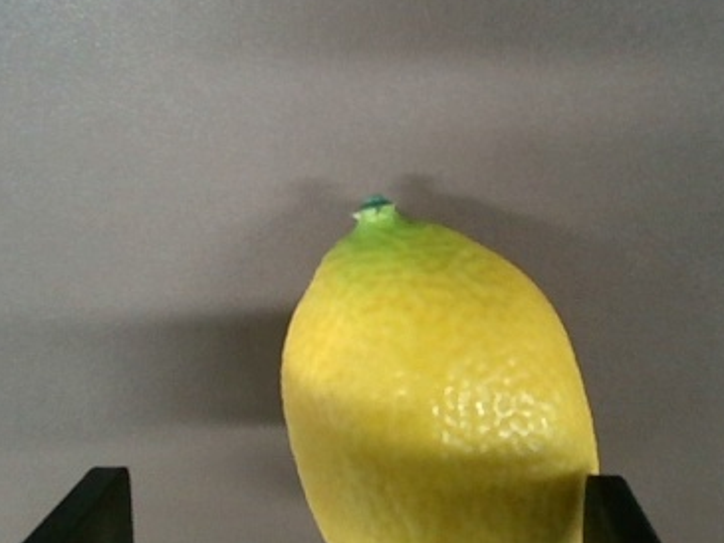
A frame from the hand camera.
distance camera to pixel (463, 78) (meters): 0.166
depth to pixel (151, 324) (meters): 0.191
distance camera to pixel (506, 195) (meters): 0.177
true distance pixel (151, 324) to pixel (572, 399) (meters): 0.101
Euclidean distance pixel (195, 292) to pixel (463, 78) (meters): 0.081
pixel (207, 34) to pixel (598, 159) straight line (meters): 0.091
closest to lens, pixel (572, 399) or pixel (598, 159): pixel (572, 399)
